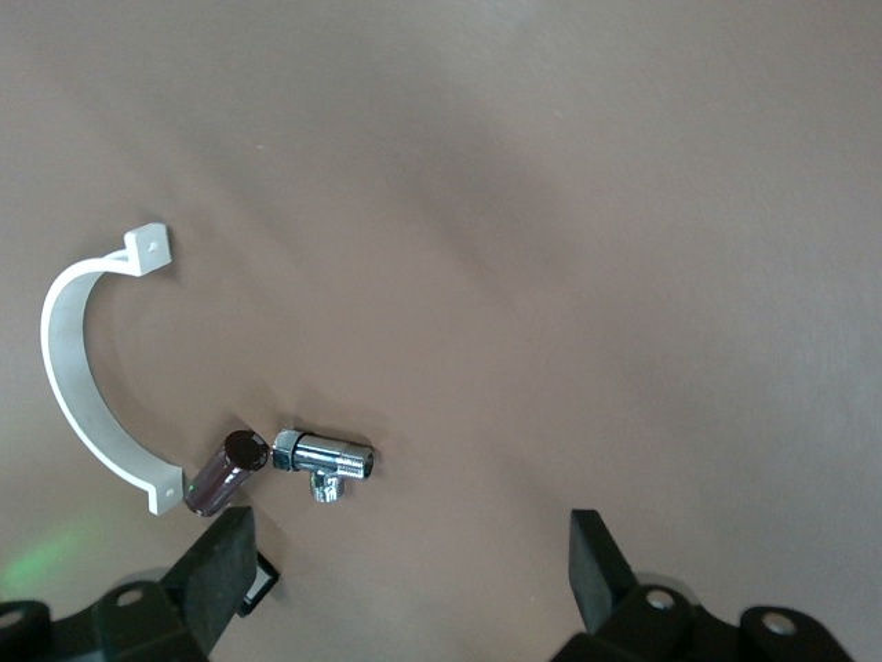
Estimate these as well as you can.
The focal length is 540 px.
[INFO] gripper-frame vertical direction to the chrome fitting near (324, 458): down
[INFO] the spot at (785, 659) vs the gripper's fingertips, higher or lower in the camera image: lower
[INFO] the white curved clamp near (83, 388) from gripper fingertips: 12.6 in
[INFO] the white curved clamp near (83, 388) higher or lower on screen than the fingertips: higher
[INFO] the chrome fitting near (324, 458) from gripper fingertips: 6.2 in
